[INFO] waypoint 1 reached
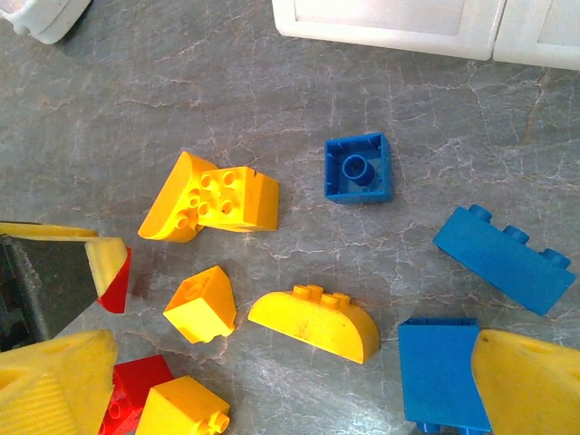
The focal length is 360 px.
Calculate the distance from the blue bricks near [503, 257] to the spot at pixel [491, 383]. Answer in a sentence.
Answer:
A straight line from the blue bricks near [503, 257] to the spot at pixel [491, 383] would be 6.7 centimeters long.
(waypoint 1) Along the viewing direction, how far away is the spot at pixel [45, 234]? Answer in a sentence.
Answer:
The spot at pixel [45, 234] lies at roughly 22.5 centimeters from the camera.
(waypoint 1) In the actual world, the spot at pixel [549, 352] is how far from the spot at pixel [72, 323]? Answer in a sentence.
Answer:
The 3D distance between the spot at pixel [549, 352] and the spot at pixel [72, 323] comes to 33.7 centimeters.
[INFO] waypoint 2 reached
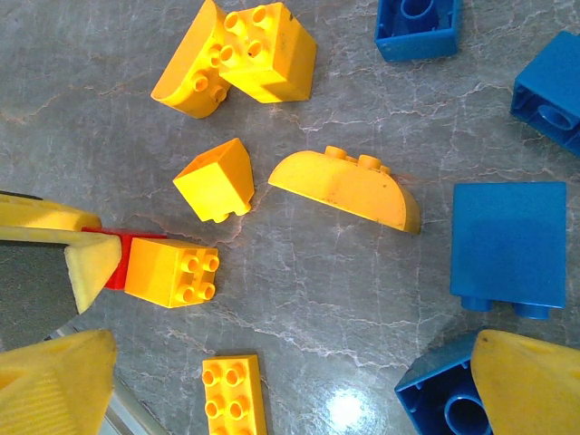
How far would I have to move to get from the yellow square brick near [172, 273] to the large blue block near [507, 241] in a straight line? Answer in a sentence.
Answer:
The distance of the yellow square brick near [172, 273] from the large blue block near [507, 241] is about 15.0 centimeters.
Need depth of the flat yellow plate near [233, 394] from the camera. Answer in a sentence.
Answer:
The estimated depth of the flat yellow plate near [233, 394] from the camera is 18.4 centimeters.
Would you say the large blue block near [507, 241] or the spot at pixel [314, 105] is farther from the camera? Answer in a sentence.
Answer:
For the large blue block near [507, 241] versus the spot at pixel [314, 105], the deeper object is the spot at pixel [314, 105].
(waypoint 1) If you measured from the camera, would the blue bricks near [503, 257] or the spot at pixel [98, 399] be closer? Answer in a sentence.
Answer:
When the blue bricks near [503, 257] and the spot at pixel [98, 399] are compared by distance to the camera, the closer is the spot at pixel [98, 399].
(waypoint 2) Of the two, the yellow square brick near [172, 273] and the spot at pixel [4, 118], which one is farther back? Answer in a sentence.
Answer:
Comparing the spot at pixel [4, 118] and the yellow square brick near [172, 273], the more distant object is the spot at pixel [4, 118].
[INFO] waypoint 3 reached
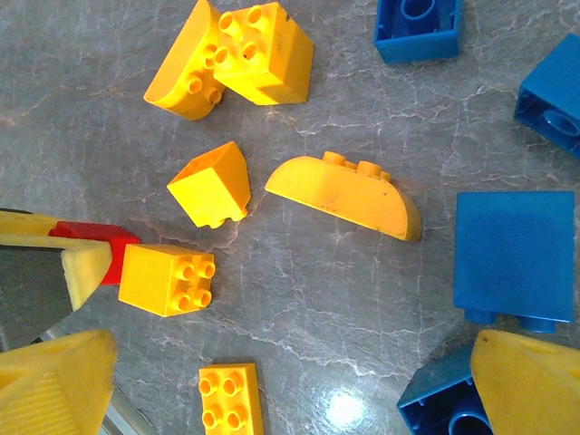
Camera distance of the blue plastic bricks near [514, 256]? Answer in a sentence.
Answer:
The camera sees the blue plastic bricks near [514, 256] at a depth of 10.8 centimeters.
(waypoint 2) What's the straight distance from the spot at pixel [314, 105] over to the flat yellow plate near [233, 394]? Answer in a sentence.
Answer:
Going straight from the spot at pixel [314, 105] to the flat yellow plate near [233, 394] covers 15.8 centimeters.
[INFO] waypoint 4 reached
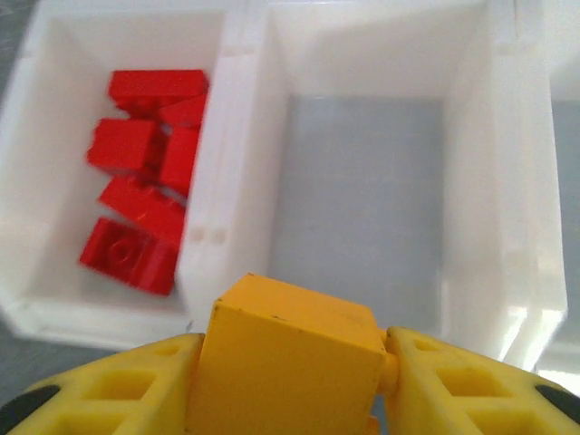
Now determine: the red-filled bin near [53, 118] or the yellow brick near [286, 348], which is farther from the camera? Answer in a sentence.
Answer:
Looking at the red-filled bin near [53, 118] and the yellow brick near [286, 348], the one further back is the red-filled bin.
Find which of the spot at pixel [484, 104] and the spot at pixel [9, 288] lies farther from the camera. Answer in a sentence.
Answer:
Seen from the camera, of the spot at pixel [484, 104] and the spot at pixel [9, 288] the further one is the spot at pixel [9, 288].
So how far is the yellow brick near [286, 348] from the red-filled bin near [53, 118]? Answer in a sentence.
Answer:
The segment joining the yellow brick near [286, 348] and the red-filled bin near [53, 118] has a length of 19.8 centimeters.
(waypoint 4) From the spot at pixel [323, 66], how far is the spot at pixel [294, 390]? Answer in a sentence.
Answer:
A straight line from the spot at pixel [323, 66] to the spot at pixel [294, 390] would be 18.4 centimeters long.
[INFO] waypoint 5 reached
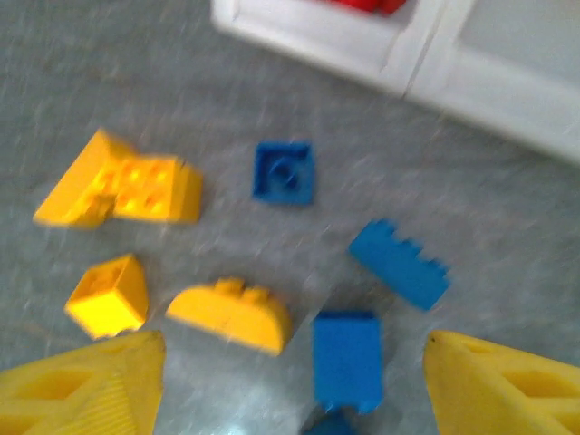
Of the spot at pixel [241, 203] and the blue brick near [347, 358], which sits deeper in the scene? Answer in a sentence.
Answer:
In terms of distance to the camera, between the spot at pixel [241, 203] and the blue brick near [347, 358] the larger belongs to the spot at pixel [241, 203].
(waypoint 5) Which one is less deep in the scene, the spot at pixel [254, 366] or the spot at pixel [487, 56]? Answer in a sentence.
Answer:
Depth-wise, of the spot at pixel [254, 366] and the spot at pixel [487, 56], the nearer is the spot at pixel [487, 56].
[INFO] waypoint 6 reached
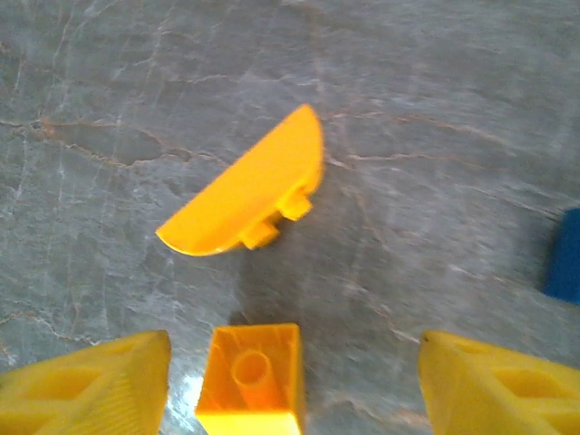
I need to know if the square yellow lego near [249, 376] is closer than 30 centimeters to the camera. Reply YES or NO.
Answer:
YES
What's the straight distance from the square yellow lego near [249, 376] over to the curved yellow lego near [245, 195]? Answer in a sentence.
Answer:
distance from the square yellow lego near [249, 376] to the curved yellow lego near [245, 195] is roughly 6.2 centimeters
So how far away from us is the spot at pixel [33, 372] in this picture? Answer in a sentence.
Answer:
Relative to the camera, the spot at pixel [33, 372] sits at a depth of 6.8 centimeters.
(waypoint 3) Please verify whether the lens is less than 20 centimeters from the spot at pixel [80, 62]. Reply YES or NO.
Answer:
NO
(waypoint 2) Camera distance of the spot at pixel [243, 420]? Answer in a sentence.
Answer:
The spot at pixel [243, 420] appears at a camera distance of 18.0 centimeters.
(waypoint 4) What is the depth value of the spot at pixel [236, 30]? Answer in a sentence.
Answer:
In camera coordinates, the spot at pixel [236, 30] has a depth of 16.8 centimeters.
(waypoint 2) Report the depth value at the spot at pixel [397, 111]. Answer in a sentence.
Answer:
The spot at pixel [397, 111] is at a depth of 16.6 centimeters.
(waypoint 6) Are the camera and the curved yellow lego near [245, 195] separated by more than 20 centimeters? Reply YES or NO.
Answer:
NO
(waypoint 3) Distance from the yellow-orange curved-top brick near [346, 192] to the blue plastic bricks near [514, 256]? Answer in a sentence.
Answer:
From the blue plastic bricks near [514, 256] to the yellow-orange curved-top brick near [346, 192] it is 6.0 centimeters.
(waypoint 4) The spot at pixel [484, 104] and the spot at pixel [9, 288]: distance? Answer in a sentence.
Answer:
The distance separating the spot at pixel [484, 104] and the spot at pixel [9, 288] is roughly 24.4 centimeters.
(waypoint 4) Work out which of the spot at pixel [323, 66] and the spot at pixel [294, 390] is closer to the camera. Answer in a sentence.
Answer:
Of the spot at pixel [294, 390] and the spot at pixel [323, 66], the one nearer the lens is the spot at pixel [294, 390].
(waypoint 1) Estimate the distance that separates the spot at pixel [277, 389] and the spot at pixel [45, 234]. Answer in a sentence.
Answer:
The spot at pixel [45, 234] lies at a distance from the spot at pixel [277, 389] of about 17.5 centimeters.
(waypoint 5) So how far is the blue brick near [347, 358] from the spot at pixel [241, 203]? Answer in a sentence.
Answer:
The segment joining the blue brick near [347, 358] and the spot at pixel [241, 203] has a length of 10.8 centimeters.
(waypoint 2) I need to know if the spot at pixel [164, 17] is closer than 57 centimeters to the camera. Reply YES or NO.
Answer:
YES
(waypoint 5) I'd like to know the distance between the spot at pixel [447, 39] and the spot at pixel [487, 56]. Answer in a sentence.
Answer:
distance from the spot at pixel [447, 39] to the spot at pixel [487, 56] is roughly 2.2 centimeters
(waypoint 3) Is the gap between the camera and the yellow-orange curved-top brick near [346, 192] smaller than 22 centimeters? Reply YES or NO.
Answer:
YES
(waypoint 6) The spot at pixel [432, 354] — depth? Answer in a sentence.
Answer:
Along the camera's viewing axis, the spot at pixel [432, 354] is 8.5 centimeters out.
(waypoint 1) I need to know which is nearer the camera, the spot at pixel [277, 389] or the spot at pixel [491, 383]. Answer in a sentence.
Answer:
Of the spot at pixel [277, 389] and the spot at pixel [491, 383], the shallower in depth is the spot at pixel [491, 383].
